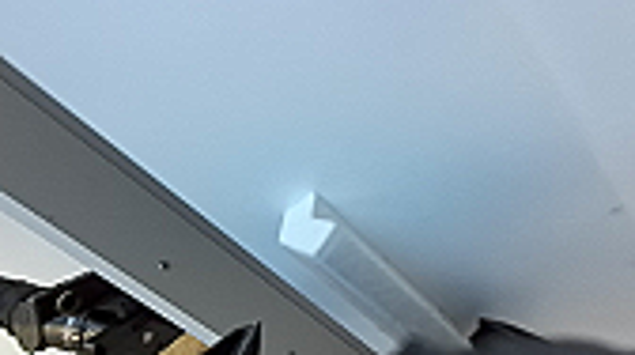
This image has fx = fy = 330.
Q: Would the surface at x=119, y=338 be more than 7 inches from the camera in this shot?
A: yep
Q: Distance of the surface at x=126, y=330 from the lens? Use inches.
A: 11.5 inches
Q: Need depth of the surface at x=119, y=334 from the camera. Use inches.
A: 11.3 inches
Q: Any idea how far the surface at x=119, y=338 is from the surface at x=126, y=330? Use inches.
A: 0.3 inches
